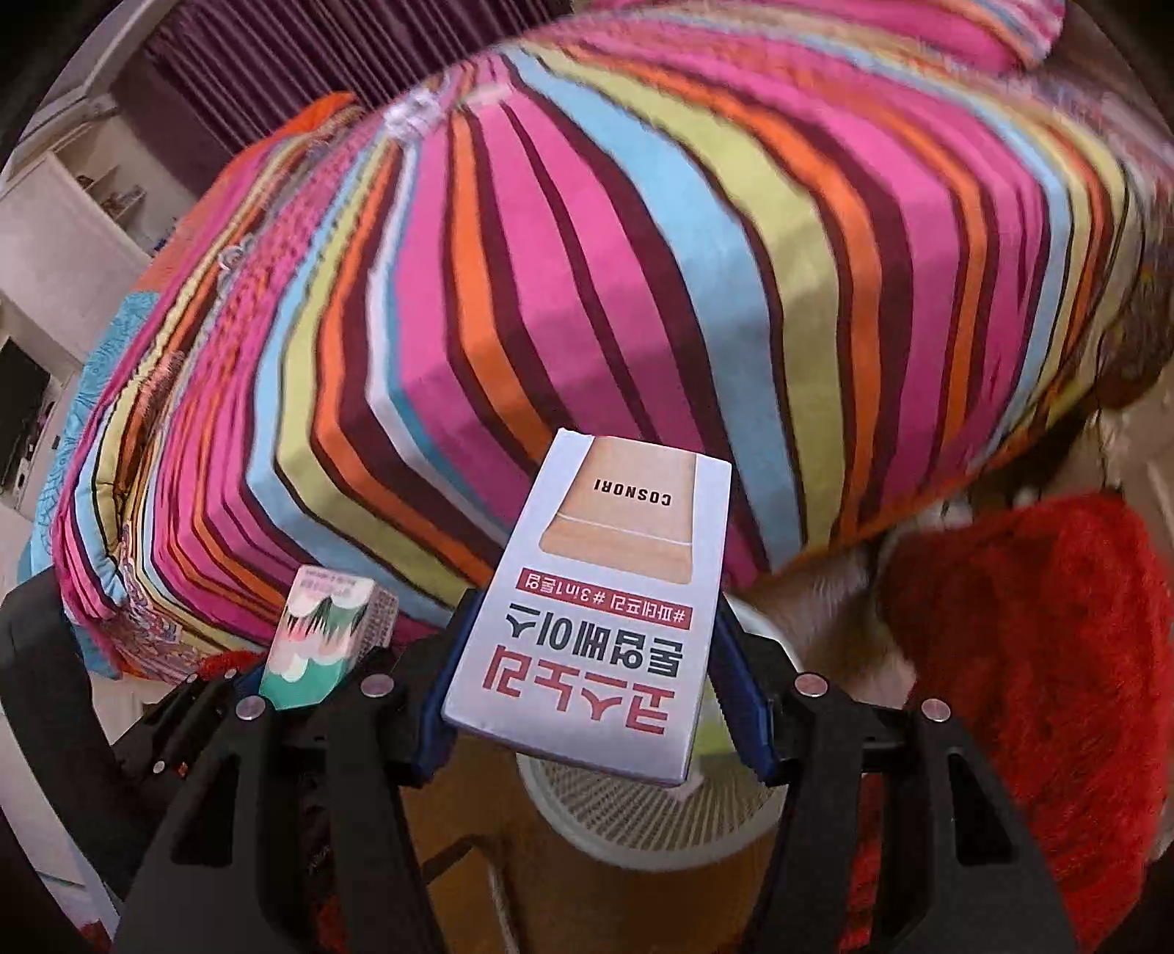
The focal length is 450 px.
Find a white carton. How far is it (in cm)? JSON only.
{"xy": [585, 657], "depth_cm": 8.0}
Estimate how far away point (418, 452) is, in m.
0.190
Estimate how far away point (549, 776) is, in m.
0.344
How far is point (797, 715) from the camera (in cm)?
6.6
